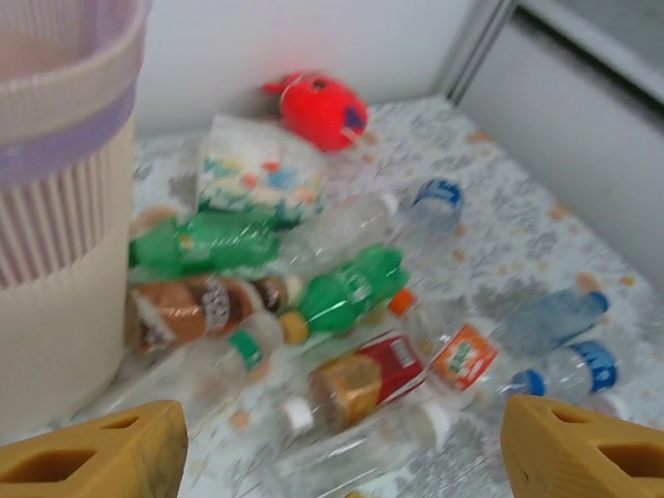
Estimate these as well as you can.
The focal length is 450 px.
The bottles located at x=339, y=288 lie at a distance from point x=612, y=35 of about 67.4 cm.
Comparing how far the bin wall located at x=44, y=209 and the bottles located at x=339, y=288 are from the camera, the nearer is the bin wall.
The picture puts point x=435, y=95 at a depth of 96.0 cm.
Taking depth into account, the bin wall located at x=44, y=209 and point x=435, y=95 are 91.1 cm apart.
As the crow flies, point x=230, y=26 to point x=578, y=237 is 60.6 cm.
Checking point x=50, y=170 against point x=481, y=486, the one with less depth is point x=50, y=170.
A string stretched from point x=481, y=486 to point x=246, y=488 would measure 21.6 cm.
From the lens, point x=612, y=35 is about 73.4 cm away.
